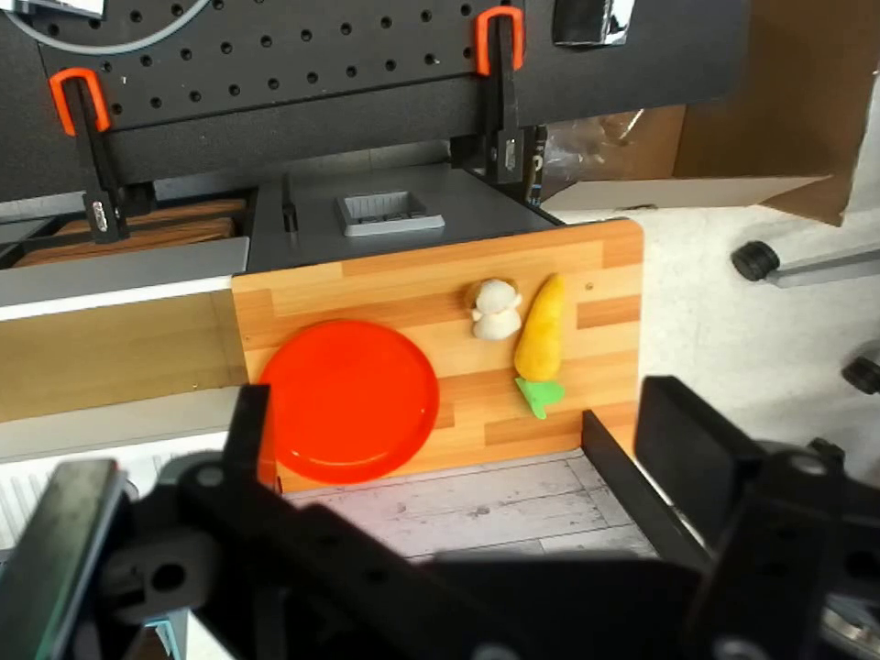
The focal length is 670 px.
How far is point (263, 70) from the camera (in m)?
0.440
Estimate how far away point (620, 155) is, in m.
1.175
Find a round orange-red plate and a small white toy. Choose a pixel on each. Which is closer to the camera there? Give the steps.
Round orange-red plate: at (351, 398), depth ≈ 69.1 cm
Small white toy: at (496, 310), depth ≈ 62.8 cm
Comparison: 62.8 < 69.1
Answer: small white toy
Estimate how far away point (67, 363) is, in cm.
75.6
